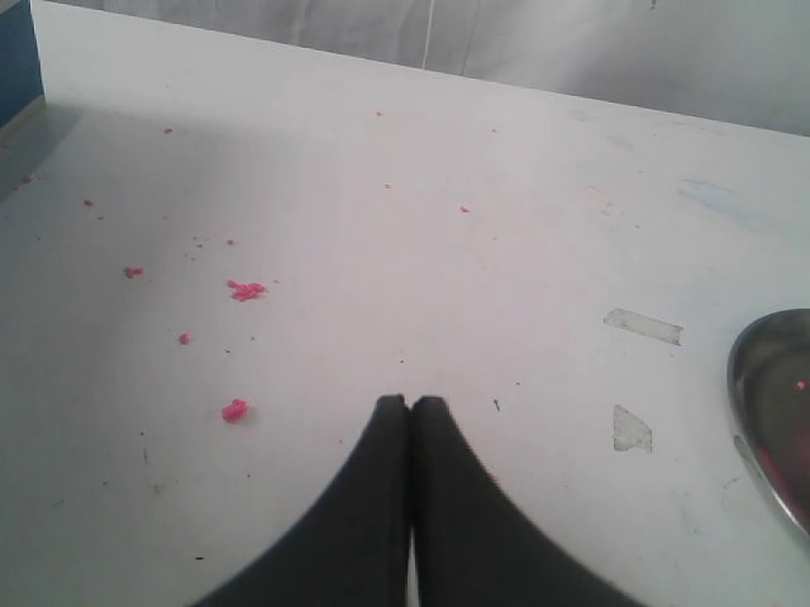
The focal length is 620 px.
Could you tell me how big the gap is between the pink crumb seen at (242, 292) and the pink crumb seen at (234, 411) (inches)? 3 inches
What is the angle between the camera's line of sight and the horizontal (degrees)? 40 deg
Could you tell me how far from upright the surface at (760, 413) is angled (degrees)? 83 deg
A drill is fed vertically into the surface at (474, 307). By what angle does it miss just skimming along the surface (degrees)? 90 deg
